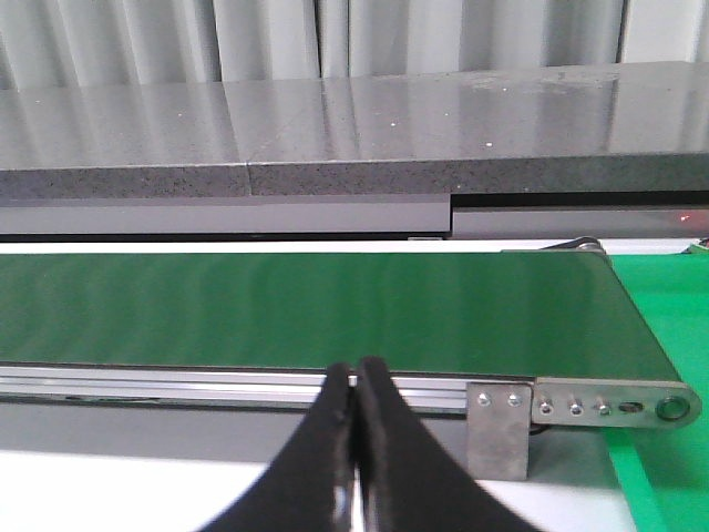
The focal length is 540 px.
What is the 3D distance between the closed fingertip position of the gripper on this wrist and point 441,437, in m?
0.230

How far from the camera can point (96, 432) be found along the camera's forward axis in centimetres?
38.0

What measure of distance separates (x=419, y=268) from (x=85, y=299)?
249 millimetres

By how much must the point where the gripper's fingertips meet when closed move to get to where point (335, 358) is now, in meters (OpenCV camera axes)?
(-0.015, 0.029, 0.201)

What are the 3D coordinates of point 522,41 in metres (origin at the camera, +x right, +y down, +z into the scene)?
(0.326, -0.424, 1.089)

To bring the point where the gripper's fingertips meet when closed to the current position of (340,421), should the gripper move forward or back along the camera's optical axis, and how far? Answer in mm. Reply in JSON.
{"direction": "back", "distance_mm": 30}

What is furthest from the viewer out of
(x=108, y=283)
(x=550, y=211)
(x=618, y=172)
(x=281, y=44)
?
(x=281, y=44)

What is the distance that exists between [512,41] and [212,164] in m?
0.754

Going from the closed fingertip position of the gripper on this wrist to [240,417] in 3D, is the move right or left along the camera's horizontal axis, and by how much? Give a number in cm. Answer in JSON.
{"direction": "left", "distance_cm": 8.4}

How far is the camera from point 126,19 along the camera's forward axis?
1.214m

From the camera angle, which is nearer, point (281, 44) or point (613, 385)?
point (613, 385)

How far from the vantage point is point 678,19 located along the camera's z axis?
1026 millimetres

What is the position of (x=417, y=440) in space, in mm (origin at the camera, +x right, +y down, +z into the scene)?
(9, 28, 82)

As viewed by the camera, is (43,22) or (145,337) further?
(43,22)

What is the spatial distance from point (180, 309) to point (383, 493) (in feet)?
1.110

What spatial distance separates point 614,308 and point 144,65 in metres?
1.200

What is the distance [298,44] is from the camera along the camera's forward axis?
3.861 feet

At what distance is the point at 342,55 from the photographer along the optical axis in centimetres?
116.6

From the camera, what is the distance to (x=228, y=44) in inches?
47.35

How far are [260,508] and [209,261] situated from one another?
39.8cm

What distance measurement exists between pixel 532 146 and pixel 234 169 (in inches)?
12.82

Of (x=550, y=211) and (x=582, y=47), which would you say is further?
(x=582, y=47)

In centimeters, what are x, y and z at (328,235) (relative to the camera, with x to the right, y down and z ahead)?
(-3.6, -2.2, 64.0)

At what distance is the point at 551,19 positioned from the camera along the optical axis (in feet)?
3.522

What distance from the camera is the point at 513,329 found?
32.9 centimetres

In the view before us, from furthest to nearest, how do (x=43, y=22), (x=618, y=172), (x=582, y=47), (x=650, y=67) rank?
(x=43, y=22), (x=582, y=47), (x=650, y=67), (x=618, y=172)

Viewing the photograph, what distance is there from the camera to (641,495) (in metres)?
0.266
